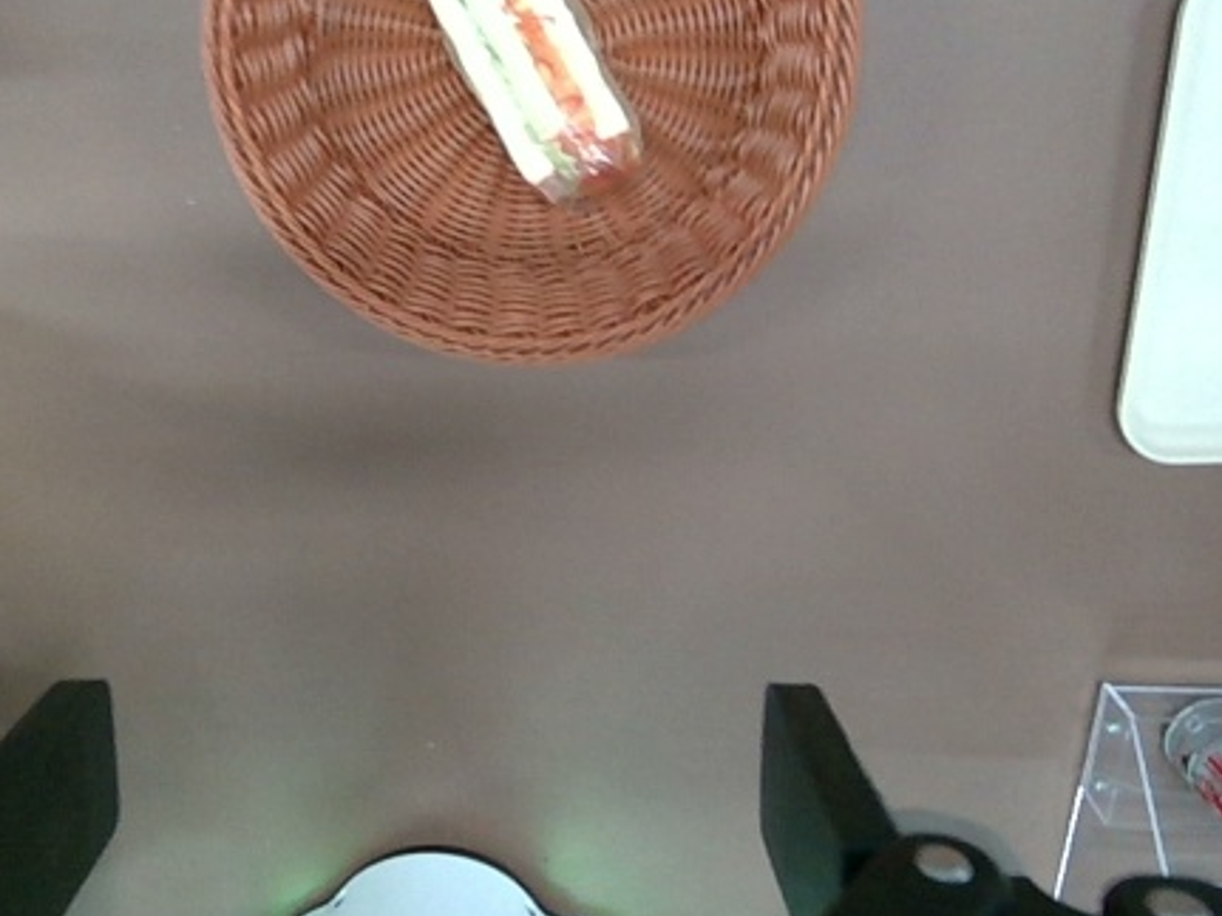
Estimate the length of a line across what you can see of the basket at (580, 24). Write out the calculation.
Actual span ≈ 28.6 cm
Endpoints: (208, 24), (857, 24)
Apparent span = 857 - 208 = 649 px
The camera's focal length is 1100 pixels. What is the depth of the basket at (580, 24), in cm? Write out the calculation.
Depth = focal length * actual span / apparent span = 1100 * 28.6 / 649 = 48.5 cm
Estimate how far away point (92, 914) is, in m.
0.729
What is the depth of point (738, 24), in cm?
52.0
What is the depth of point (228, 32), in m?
0.490
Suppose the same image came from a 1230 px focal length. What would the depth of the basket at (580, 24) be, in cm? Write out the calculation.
Depth = focal length * actual span / apparent span = 1230 * 28.6 / 649 = 54.2 cm
